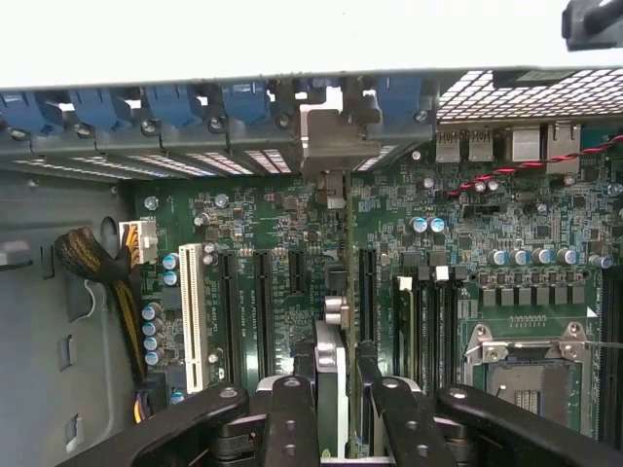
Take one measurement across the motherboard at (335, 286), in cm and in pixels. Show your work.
True size ≈ 27.4 cm
Endpoints: (142, 284), (602, 291)
Size in pixels = √((602 − 142)² + (291 − 284)²) = 460 px
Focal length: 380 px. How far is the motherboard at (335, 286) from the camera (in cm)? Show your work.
Depth = focal length × true size / size in pixels = 380 × 27.4 / 460 = 22.6 cm
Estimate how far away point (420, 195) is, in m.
0.223
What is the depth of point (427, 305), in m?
0.226
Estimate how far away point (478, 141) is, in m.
0.205
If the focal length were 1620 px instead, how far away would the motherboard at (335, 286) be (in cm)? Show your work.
Depth = focal length × true size / size in pixels = 1620 × 27.4 / 460 = 96.5 cm
